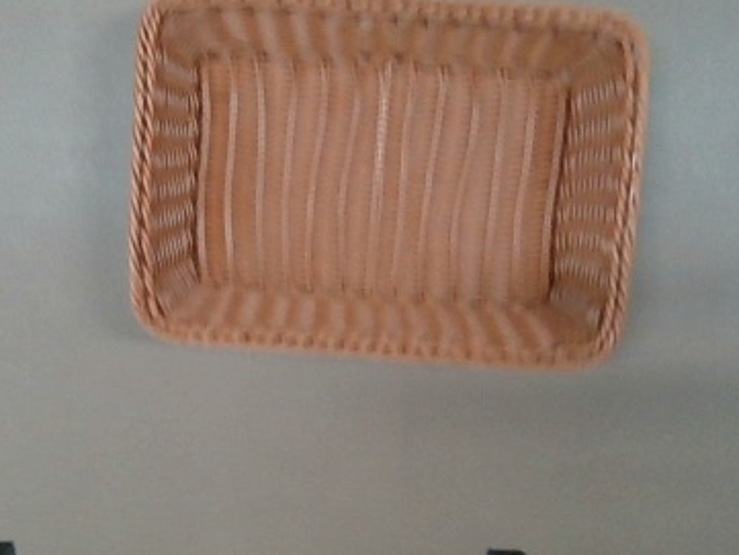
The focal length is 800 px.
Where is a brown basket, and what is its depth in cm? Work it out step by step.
Position in the image: (166, 183)
Edge pixels: (134, 156), (638, 195)
Span in the image = √((638 − 134)² + (195 − 156)²) = 506 px
Actual span ≈ 34.4 cm
Depth = focal length × actual span ÷ span in the image = 800 × 34.4 ÷ 506 = 54.4 cm
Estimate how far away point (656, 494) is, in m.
0.625
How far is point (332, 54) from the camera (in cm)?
57.9
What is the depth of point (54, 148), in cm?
60.4
